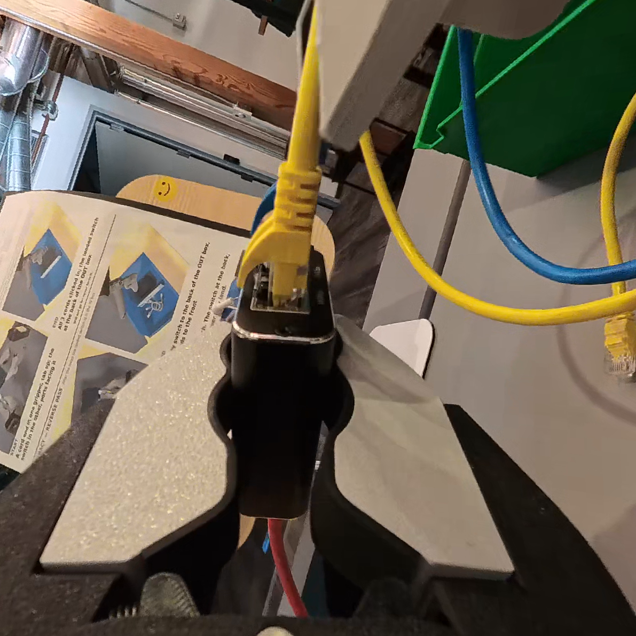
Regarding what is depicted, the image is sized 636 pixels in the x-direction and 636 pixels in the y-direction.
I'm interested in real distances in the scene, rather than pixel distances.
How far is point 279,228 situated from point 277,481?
0.195ft

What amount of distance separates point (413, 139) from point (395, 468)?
280.9 centimetres

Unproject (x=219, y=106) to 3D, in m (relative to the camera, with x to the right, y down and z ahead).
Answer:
(-1.060, -2.151, 4.565)

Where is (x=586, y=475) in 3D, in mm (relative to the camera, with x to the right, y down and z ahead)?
(142, 87, 239)

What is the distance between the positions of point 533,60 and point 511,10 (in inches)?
6.15

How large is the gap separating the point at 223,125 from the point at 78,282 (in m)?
4.84

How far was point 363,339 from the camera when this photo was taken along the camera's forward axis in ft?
0.39

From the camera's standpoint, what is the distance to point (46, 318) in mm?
416

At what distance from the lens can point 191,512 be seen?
0.214 feet

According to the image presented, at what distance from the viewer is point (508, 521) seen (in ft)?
0.23

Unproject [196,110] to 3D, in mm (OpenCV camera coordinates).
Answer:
(-1304, -2131, 4590)

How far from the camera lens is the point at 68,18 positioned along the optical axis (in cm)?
259.8

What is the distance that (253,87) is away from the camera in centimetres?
289.0

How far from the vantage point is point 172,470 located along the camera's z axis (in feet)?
0.24

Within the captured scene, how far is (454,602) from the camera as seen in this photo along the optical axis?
5.7 centimetres

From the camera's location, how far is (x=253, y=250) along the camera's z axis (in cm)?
9.0

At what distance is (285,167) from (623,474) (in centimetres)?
23.6
